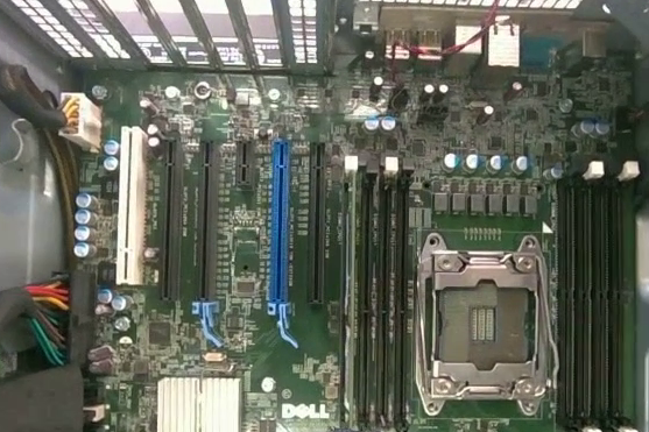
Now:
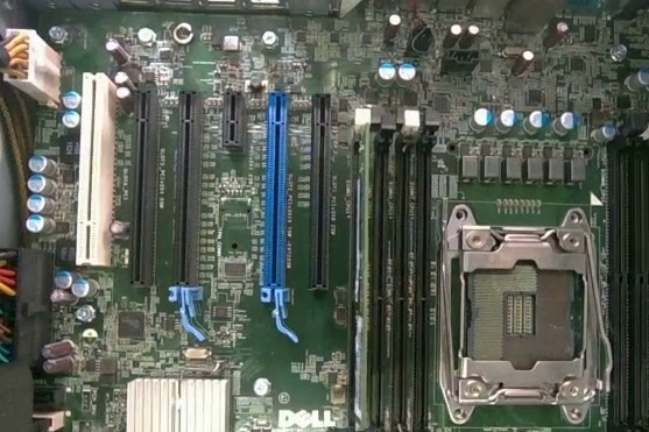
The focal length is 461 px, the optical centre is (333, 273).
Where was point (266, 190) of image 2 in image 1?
[271, 221]
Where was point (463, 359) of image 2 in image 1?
[434, 361]
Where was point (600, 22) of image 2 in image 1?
[551, 79]
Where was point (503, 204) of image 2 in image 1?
[470, 232]
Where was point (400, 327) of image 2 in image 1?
[382, 335]
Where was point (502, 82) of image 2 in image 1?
[469, 129]
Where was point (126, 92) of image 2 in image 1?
[156, 141]
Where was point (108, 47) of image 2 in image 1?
[142, 104]
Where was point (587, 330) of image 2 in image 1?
[539, 337]
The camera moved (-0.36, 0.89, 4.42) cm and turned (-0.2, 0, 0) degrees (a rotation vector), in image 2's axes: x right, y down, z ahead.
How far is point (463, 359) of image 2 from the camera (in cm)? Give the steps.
Same point in image 1: (434, 361)
Lens distortion: small
Without the rotation = (434, 361) rotated by (0.2, 0, 0) degrees = (434, 359)
Disparity in x = 434 - 463 = -29 px
Pixels from centre = 434 - 333 = 101 px
Depth = (focal length × move right - pixels from centre × move ahead) / disparity = (461 × (-0.36) - 101 × 4.42) / (-29) = (-165.96 - 446.42) / (-29) = -612.38 / (-29) = 21.1 cm
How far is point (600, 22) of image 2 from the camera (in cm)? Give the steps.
Same point in image 1: (551, 79)
Lens distortion: small
Without the rotation = (551, 79) rotated by (0.2, 0, 0) degrees = (551, 77)
Disparity in y = 77 - 22 = 55 px
Pixels from centre = 77 - 273 = -196 px
Depth = (focal length × move down - pixels from centre × move ahead) / disparity = (461 × 0.89 - (-196) × 4.42) / 55 = (410.29 - (-866.32)) / 55 = 1276.61 / 55 = 23.2 cm
